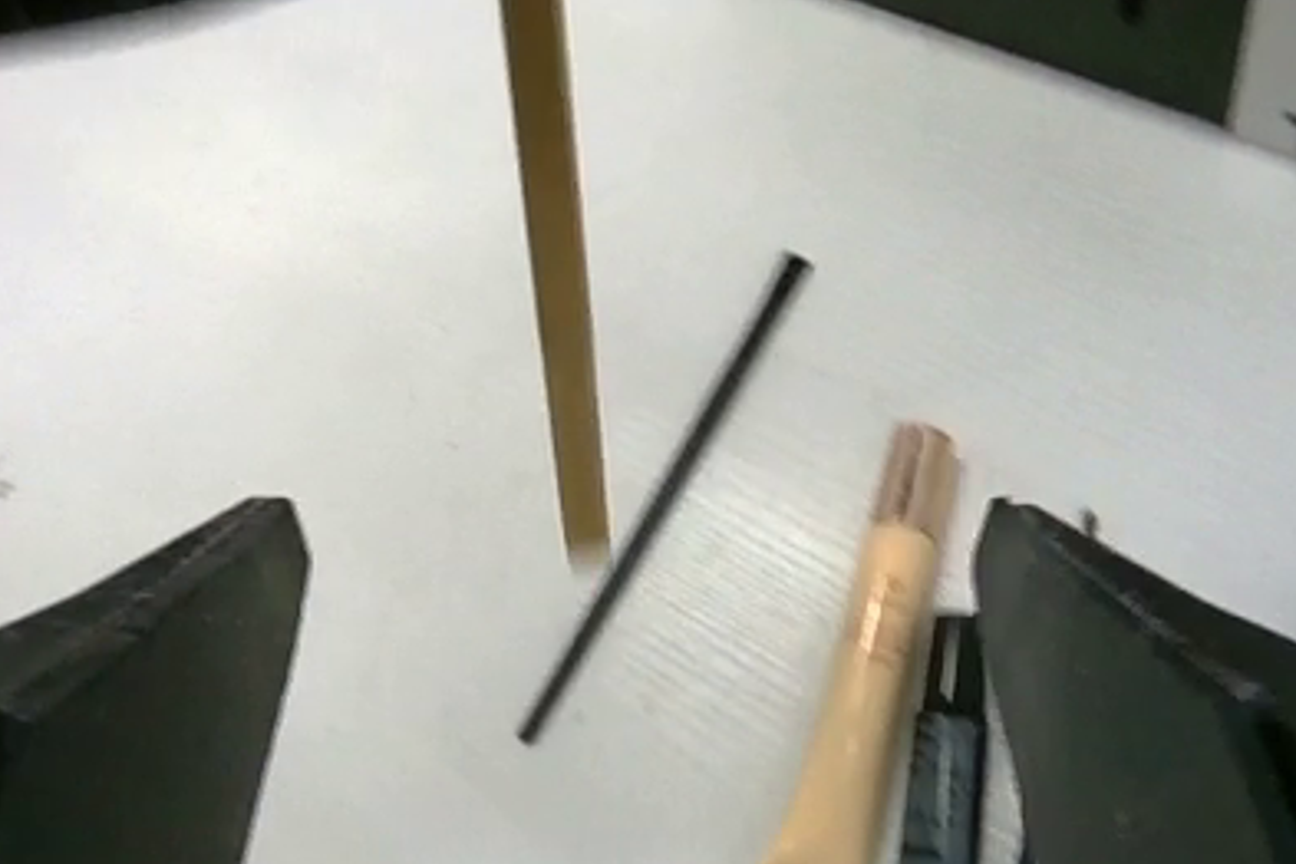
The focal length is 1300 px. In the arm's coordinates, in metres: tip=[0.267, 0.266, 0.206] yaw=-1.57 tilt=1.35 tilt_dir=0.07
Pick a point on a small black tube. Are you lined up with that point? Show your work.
Small black tube: at (934, 832)
Where the gripper would land, going straight down: (865, 796)
Gap right in the image ≈ 0.016 m
Gap up in the image ≈ -0.009 m
Image right, in the arm's axes = (cos(yaw), sin(yaw)) = (cos(-1.57), sin(-1.57)) = (0.001, -1.000)
Image up, in the arm's axes = (-sin(yaw), cos(yaw)) = (1.000, 0.001)
Move = gap right × image right + gap up × image up = 0.016 × (0.001, -1.000) + (-0.009) × (1.000, 0.001) = (-0.009, -0.016) m
New position = tip + move = (0.267, 0.266) + (-0.009, -0.016) = (0.258, 0.250) m
Length of the move = √((-0.009)² + (-0.016)²) = 0.018 m
Lined up (within 0.02 m)? 0.018 < 0.02, so yes
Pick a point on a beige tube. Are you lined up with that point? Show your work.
Beige tube: at (868, 684)
Where the gripper would land, going straight down: (865, 796)
Gap right in the image ≈ 0.004 m
Gap up in the image ≈ 0.026 m
Image right, in the arm's axes = (cos(yaw), sin(yaw)) = (cos(-1.57), sin(-1.57)) = (0.001, -1.000)
Image up, in the arm's axes = (-sin(yaw), cos(yaw)) = (1.000, 0.001)
Move = gap right × image right + gap up × image up = 0.004 × (0.001, -1.000) + 0.026 × (1.000, 0.001) = (0.026, -0.004) m
New position = tip + move = (0.267, 0.266) + (0.026, -0.004) = (0.293, 0.262) m
Length of the move = √(0.026² + (-0.004)²) = 0.026 m
Lined up (within 0.02 m)? 0.026 ≥ 0.02, so no
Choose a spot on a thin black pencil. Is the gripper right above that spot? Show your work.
Thin black pencil: at (684, 460)
Where the gripper would land, going straight down: (865, 796)
Gap right in the image ≈ -0.046 m
Gap up in the image ≈ 0.097 m
Image right, in the arm's axes = (cos(yaw), sin(yaw)) = (cos(-1.57), sin(-1.57)) = (0.001, -1.000)
Image up, in the arm's axes = (-sin(yaw), cos(yaw)) = (1.000, 0.001)
Move = gap right × image right + gap up × image up = -0.046 × (0.001, -1.000) + 0.097 × (1.000, 0.001) = (0.097, 0.046) m
New position = tip + move = (0.267, 0.266) + (0.097, 0.046) = (0.364, 0.312) m
Length of the move = √(0.097² + 0.046²) = 0.107 m
Lined up (within 0.02 m)? 0.107 ≥ 0.02, so no
